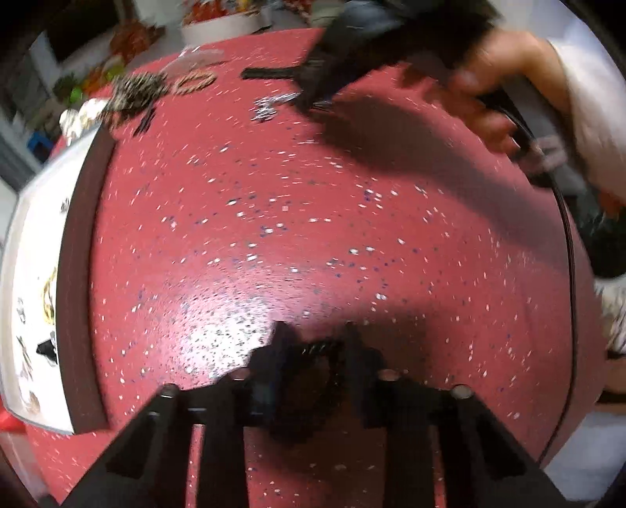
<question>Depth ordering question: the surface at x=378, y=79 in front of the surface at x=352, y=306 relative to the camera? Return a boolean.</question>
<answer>False</answer>
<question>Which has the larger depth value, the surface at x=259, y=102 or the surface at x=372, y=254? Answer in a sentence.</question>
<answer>When the surface at x=259, y=102 and the surface at x=372, y=254 are compared by camera distance, the farther is the surface at x=259, y=102.</answer>
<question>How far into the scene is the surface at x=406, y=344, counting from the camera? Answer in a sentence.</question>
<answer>From the lens, the surface at x=406, y=344 is about 132 mm away.</answer>
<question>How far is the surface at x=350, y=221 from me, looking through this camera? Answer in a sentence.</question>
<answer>Seen from the camera, the surface at x=350, y=221 lies at a depth of 157 mm.</answer>
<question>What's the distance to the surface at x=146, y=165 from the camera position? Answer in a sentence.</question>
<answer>The camera is separated from the surface at x=146, y=165 by 169 mm.</answer>
